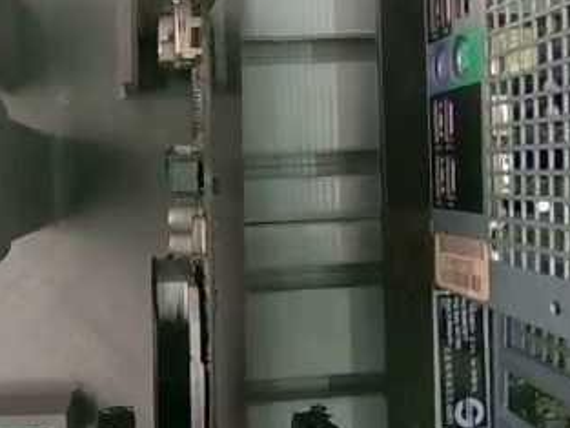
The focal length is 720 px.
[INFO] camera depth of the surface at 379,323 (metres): 0.263
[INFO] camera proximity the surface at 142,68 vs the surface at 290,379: surface at 142,68
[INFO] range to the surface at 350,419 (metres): 0.263
